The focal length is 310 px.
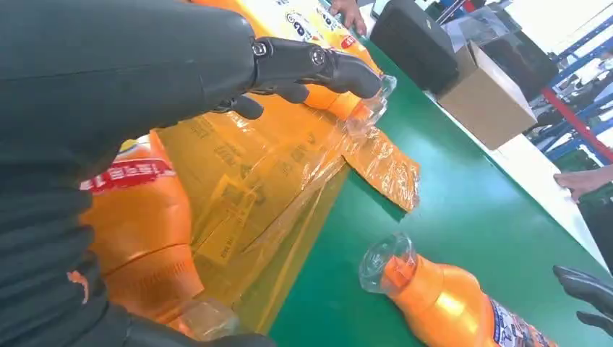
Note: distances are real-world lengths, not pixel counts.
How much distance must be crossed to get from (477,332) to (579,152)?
7.610 feet

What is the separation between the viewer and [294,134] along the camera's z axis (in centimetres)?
36.0

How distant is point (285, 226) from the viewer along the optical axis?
28.3 centimetres

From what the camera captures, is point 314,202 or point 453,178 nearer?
point 314,202

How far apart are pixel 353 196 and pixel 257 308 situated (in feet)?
0.602

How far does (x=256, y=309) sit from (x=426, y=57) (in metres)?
0.675

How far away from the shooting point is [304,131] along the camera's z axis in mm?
372

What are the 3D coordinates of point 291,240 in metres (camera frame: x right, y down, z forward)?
(-0.018, 0.059, 0.280)

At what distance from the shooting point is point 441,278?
0.274 meters

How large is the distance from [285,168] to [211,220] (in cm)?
10.3

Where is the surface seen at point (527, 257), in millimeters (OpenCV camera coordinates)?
(391, 150, 555)

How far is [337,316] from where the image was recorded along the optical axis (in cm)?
26.3

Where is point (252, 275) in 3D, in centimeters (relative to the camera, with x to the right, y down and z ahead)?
(-4.5, 7.7, 23.8)

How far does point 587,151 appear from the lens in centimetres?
193.9

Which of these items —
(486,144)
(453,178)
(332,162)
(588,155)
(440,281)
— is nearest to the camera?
(440,281)

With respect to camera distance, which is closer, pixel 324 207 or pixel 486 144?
pixel 324 207

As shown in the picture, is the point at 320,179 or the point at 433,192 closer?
the point at 320,179

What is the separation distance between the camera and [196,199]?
0.244 meters

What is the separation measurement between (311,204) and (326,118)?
0.140 metres

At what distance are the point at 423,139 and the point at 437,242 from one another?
0.758 feet

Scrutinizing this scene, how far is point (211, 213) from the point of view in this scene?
0.802 feet

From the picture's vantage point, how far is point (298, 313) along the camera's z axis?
24.4 centimetres

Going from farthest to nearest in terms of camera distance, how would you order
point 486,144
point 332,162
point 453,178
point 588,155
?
point 588,155
point 486,144
point 453,178
point 332,162
